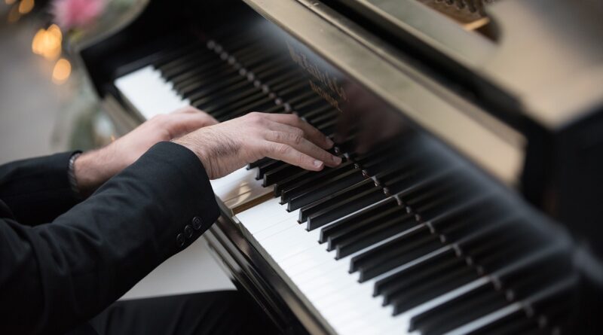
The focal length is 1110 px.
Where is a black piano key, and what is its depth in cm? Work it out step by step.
Location: (432, 289)
Edges: (393, 306), (474, 270)
Span in the image = √((474 - 393)² + (306 - 270)²) = 89 px
Physical span ≈ 8.0 cm
Depth = focal length · physical span / span in the image = 1110 · 8.0 / 89 = 99.8 cm
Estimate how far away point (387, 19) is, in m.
1.057
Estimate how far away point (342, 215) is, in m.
1.098
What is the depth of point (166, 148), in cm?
111.3
